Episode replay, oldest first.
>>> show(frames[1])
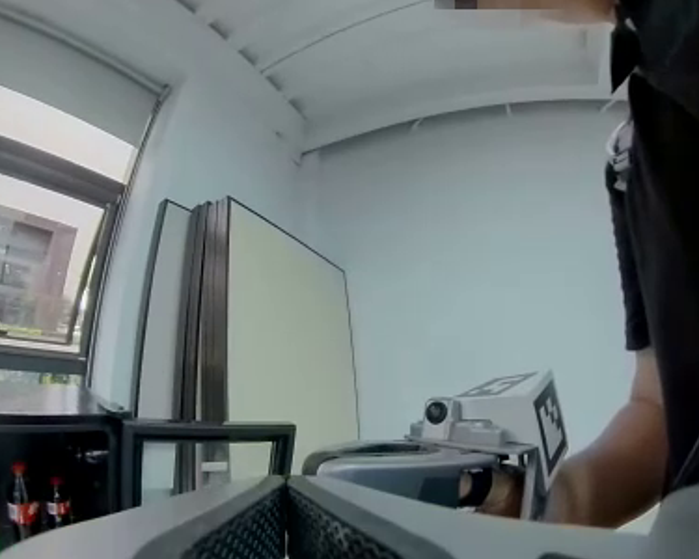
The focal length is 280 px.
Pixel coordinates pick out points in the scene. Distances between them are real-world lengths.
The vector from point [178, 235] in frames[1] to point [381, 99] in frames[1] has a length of 1.60 meters.
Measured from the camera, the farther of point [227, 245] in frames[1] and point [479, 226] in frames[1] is point [479, 226] in frames[1].
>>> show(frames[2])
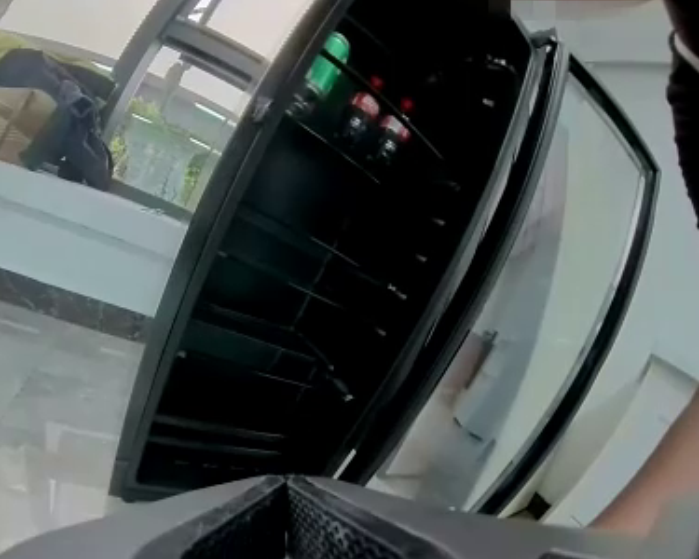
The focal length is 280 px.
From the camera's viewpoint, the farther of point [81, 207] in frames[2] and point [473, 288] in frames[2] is point [81, 207] in frames[2].
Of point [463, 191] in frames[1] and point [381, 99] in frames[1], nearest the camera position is point [463, 191] in frames[1].
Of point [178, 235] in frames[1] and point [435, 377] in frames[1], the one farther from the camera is point [435, 377] in frames[1].
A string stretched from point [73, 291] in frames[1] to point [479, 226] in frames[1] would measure 2.09 meters.
